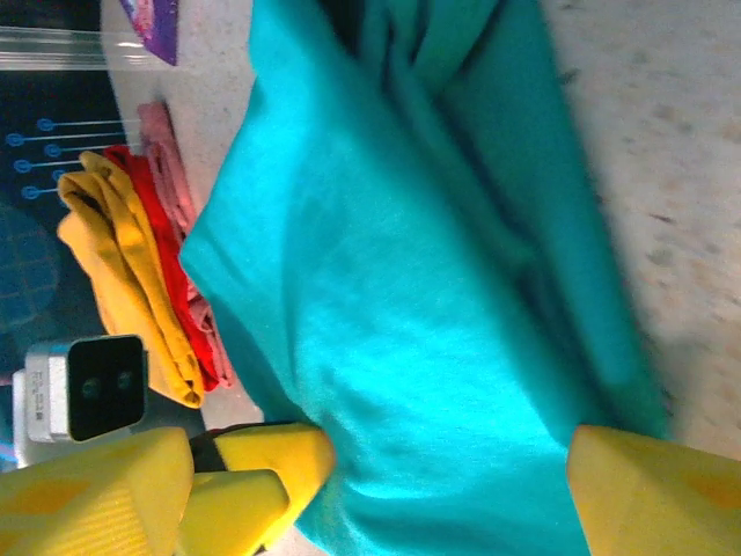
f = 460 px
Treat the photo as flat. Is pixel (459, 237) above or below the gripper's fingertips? Above.
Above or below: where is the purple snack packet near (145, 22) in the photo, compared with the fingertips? Above.
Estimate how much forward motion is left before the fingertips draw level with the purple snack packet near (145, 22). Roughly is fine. About 0.28 m.
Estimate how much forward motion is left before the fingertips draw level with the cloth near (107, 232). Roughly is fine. About 0.26 m.
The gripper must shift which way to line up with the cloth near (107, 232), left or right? Left.
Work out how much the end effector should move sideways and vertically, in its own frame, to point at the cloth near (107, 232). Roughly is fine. Left: 0.21 m; down: 0.05 m.
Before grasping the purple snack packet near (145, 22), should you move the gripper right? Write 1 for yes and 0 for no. 0
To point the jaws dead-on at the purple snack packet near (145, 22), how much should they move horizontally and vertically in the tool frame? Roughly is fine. Left: 0.16 m; up: 0.10 m.
